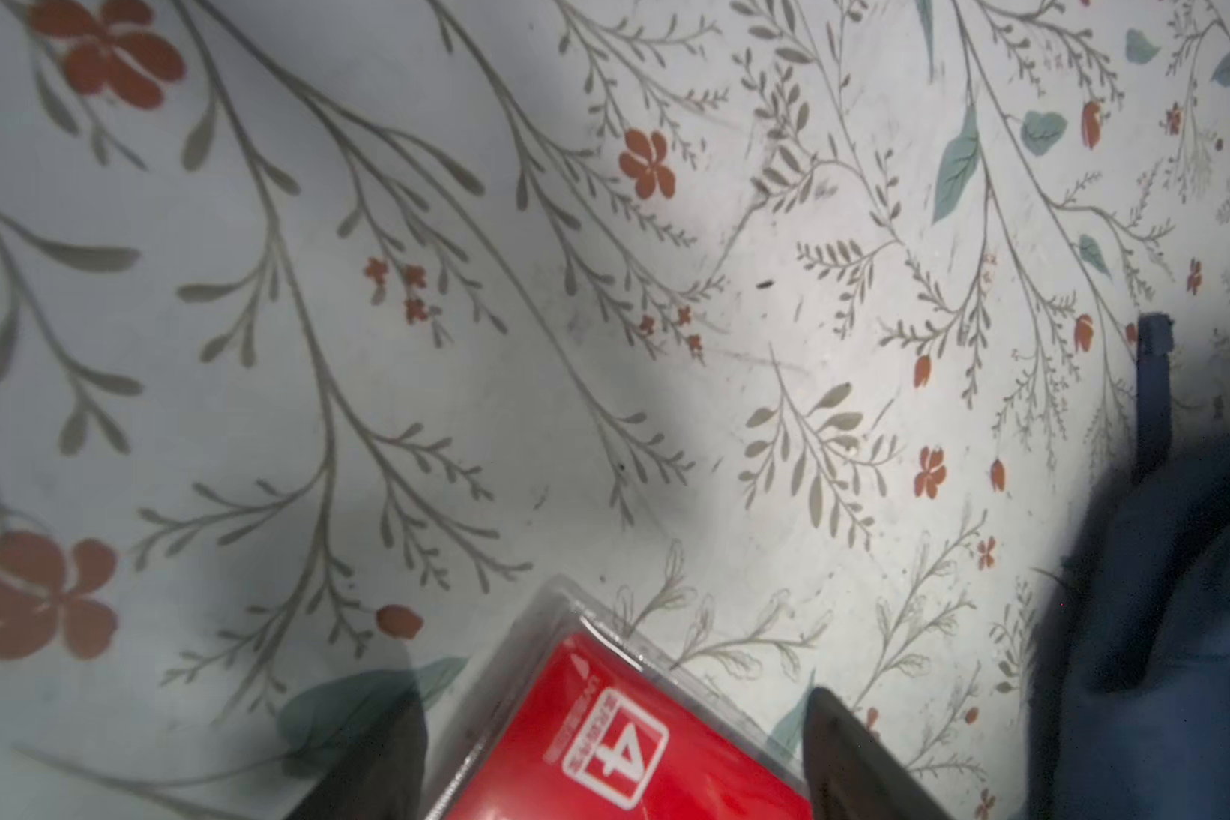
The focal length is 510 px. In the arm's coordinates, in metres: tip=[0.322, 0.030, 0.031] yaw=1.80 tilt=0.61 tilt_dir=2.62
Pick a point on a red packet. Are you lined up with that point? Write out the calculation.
Red packet: at (616, 783)
Spot straight below the gripper: (582, 690)
Offset right in the image ≈ 0.007 m
Offset up in the image ≈ -0.021 m
Image right, in the arm's axes = (cos(yaw), sin(yaw)) = (cos(1.80), sin(1.80)) = (-0.227, 0.974)
Image up, in the arm's axes = (-sin(yaw), cos(yaw)) = (-0.974, -0.227)
Move = offset right × image right + offset up × image up = 0.007 × (-0.227, 0.974) + (-0.021) × (-0.974, -0.227) = (0.019, 0.012) m
Target = tip + move = (0.322, 0.030) + (0.019, 0.012) = (0.341, 0.042) m
Length of the move = √(0.019² + 0.012²) = 0.022 m
Lined up (within 0.02 m)? 0.022 ≥ 0.02, so no
